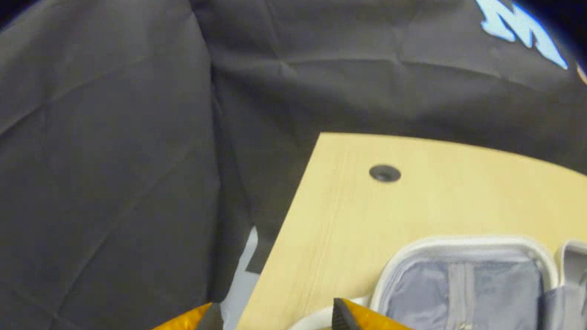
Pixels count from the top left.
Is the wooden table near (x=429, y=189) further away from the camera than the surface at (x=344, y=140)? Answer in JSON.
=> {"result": false}
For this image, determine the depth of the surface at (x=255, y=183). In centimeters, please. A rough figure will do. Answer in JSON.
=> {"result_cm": 106}
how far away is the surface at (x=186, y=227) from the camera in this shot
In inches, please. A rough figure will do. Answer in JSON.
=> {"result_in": 26}
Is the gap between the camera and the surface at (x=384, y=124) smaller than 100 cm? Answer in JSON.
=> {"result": true}
